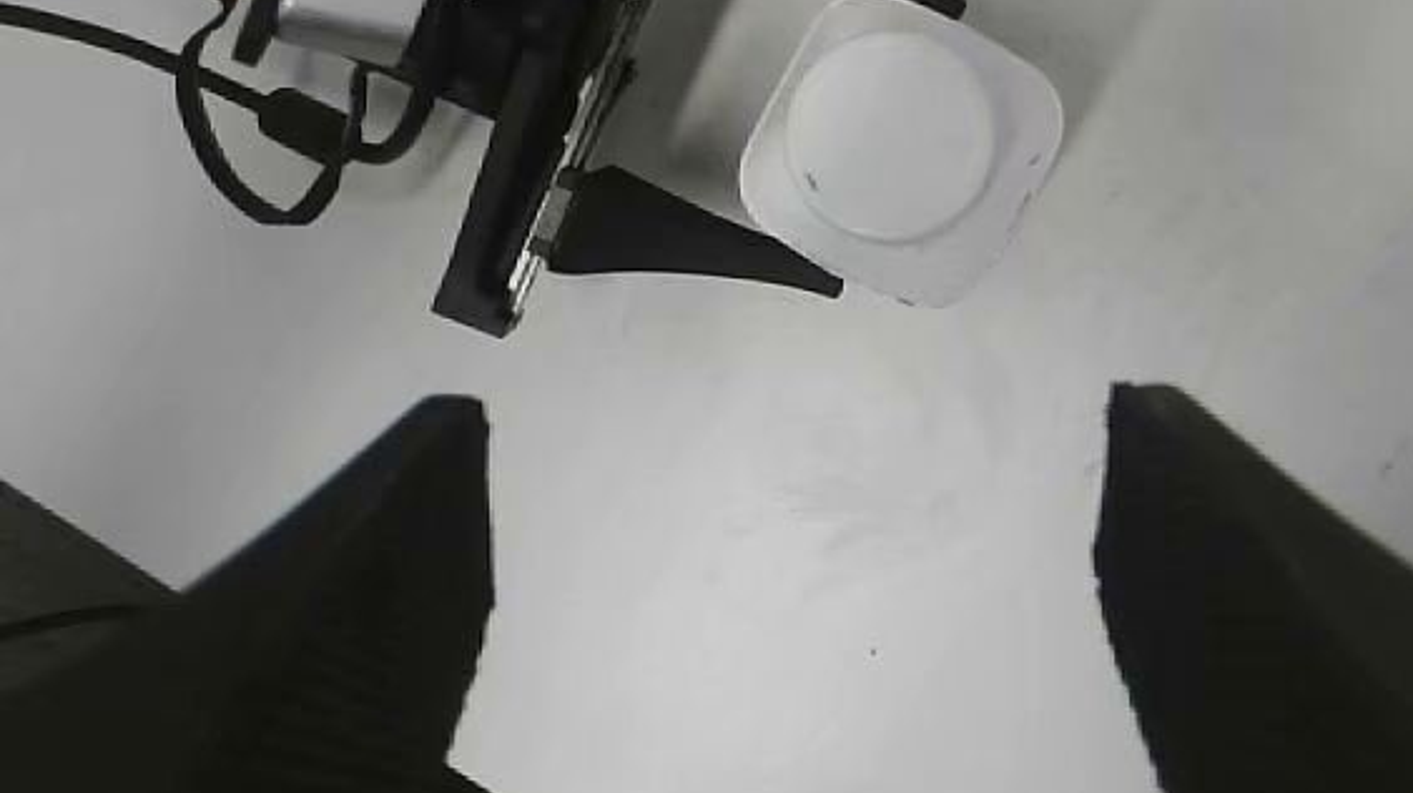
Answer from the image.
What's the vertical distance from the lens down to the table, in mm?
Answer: 344mm.
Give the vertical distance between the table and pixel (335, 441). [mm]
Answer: 0mm.
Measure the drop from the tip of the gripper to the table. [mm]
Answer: 223mm.
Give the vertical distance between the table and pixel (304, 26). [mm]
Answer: 152mm.
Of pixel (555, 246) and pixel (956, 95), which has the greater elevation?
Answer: Pixel (956, 95).
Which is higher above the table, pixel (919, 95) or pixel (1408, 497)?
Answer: Pixel (919, 95).
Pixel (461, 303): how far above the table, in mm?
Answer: 70mm.
